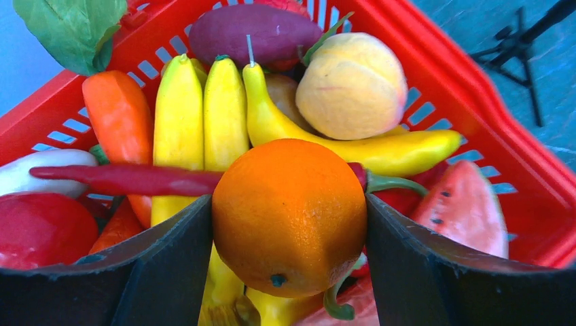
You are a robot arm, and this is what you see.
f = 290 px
Depth-wise, pixel (486, 34) exceeds pixel (162, 90) by 23.8 cm.
